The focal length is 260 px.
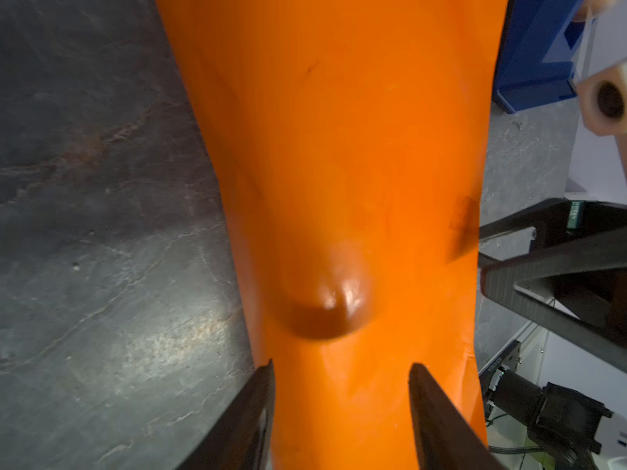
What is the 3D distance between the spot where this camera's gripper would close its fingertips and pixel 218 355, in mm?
101

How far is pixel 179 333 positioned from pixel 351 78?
0.487 ft

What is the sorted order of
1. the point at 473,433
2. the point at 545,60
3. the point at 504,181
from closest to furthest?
the point at 473,433
the point at 545,60
the point at 504,181

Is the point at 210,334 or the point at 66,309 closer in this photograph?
the point at 66,309

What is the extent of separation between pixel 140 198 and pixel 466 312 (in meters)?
0.19

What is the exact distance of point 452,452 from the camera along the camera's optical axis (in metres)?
0.06

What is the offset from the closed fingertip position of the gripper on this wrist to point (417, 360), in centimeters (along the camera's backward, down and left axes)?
(-5.1, 1.6, -5.1)

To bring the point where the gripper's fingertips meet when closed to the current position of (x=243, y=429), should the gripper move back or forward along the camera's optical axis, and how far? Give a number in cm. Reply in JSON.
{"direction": "back", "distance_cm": 2.5}

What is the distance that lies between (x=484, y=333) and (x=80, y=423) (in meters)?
0.46

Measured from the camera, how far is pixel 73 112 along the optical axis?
11.5 cm

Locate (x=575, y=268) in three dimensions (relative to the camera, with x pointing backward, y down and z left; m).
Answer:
(-0.111, 0.014, -0.121)

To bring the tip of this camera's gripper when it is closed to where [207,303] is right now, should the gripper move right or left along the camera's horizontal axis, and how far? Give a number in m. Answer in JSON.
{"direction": "left", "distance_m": 0.068}

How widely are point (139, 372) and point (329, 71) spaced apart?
0.16 meters

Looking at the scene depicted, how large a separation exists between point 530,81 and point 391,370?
279mm

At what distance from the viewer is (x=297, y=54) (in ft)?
0.28

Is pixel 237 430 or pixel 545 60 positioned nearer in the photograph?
pixel 237 430

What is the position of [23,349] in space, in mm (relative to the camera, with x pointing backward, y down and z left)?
(-124, 45, 121)

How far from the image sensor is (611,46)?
40.9cm

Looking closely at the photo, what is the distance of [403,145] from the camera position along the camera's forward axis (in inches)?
3.91

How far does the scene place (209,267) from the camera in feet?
0.51

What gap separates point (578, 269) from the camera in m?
0.11

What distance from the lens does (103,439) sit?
146mm

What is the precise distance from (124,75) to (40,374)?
127 millimetres

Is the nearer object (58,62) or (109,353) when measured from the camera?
(58,62)

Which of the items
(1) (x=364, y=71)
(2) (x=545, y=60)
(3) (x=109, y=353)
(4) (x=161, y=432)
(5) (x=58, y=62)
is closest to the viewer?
(1) (x=364, y=71)

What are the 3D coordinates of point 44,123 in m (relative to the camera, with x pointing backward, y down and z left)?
(-0.112, -0.041, 0.103)

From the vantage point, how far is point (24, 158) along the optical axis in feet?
0.37
